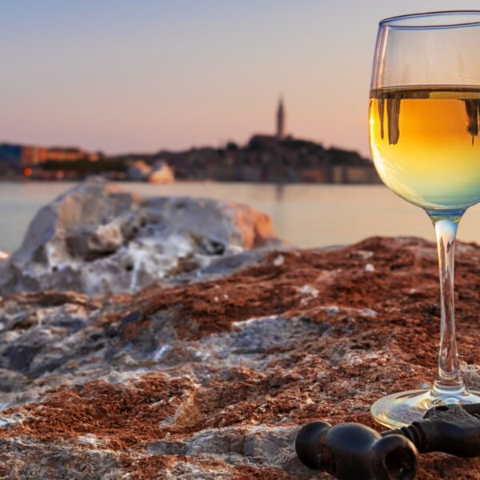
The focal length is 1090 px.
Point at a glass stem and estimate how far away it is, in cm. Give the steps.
Location: (448, 315)
Edges: (445, 218), (450, 394)
Apparent size = √((450 - 445)² + (394 - 218)²) = 176 px
Actual size ≈ 8.3 cm
Distance = focal length × actual size / apparent size = 1090 × 8.3 / 176 = 51.4 cm
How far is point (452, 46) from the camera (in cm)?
50.6
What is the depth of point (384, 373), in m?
0.552
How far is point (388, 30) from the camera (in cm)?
52.5
